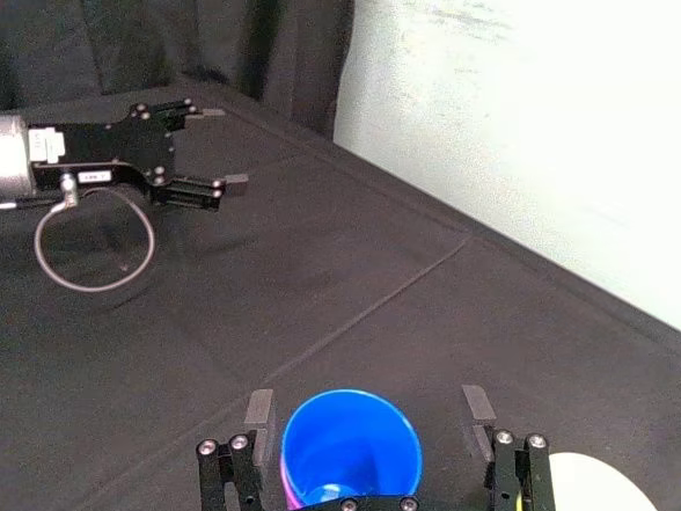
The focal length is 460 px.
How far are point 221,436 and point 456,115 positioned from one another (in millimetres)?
693

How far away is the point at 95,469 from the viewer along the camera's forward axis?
275 millimetres

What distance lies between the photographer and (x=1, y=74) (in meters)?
0.632

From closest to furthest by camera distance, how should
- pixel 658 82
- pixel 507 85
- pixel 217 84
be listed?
pixel 658 82
pixel 507 85
pixel 217 84

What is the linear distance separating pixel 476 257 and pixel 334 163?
9.58 inches

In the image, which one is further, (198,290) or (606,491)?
(198,290)

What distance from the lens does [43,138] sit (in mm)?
319

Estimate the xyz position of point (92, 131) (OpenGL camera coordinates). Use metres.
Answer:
(-0.186, 0.093, -0.338)

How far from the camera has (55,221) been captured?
45.7 centimetres

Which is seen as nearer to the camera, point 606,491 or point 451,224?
point 606,491

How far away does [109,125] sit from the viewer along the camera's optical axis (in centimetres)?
34.6

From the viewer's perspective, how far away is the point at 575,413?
0.347 metres

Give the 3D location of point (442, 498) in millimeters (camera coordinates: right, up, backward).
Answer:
(64, -153, -284)

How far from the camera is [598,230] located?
0.704 m

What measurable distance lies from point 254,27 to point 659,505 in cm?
83.7

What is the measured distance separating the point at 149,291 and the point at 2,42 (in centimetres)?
48.3

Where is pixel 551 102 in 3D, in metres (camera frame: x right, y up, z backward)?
(0.319, 0.231, -0.686)

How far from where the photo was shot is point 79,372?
32.7cm

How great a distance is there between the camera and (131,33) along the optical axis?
2.338ft

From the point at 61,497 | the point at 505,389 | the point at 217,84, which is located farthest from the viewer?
the point at 217,84

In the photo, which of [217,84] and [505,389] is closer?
[505,389]

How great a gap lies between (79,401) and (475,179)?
716mm

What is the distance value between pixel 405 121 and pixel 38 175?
27.87 inches
